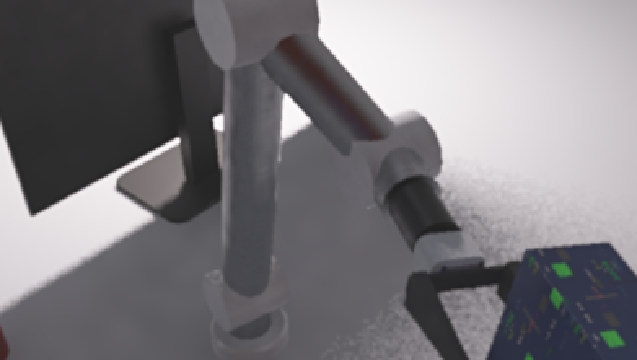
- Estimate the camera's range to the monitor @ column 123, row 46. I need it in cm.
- about 111.7 centimetres
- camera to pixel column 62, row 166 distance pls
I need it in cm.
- about 112.6 centimetres
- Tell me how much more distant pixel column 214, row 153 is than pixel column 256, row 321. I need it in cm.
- about 31.8 centimetres
